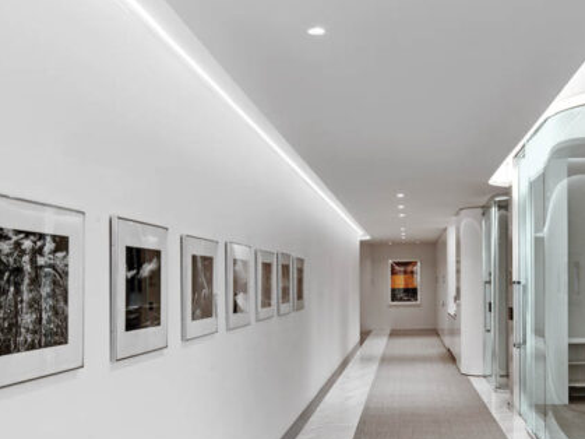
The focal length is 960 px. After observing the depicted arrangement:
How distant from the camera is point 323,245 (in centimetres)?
1420

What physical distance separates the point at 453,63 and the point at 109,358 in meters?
2.80

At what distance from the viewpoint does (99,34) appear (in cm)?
391

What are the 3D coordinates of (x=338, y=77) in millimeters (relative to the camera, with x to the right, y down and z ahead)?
(286, -886, 5968)

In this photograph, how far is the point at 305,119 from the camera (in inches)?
297

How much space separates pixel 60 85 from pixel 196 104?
7.68 ft

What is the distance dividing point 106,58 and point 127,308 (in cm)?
110

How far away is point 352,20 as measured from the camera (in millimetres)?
4675

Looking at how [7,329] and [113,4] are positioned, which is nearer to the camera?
[7,329]

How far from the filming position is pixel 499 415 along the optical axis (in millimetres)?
11483

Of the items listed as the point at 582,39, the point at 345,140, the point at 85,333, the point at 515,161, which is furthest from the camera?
the point at 515,161

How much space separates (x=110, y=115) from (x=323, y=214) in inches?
408

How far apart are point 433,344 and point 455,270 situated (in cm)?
369

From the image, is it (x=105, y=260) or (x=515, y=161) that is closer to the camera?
(x=105, y=260)

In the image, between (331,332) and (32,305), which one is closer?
(32,305)

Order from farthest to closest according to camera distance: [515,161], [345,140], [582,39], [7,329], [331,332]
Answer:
[331,332]
[515,161]
[345,140]
[582,39]
[7,329]

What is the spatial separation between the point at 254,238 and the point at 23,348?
4844 mm

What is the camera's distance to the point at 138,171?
4453 millimetres

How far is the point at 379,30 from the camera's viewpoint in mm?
4875

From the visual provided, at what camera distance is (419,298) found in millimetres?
30916

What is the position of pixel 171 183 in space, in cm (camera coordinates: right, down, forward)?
(-64, -19, 508)

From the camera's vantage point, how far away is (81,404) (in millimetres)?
3672

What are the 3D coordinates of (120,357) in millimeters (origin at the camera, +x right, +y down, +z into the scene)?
(-731, 582, 4109)
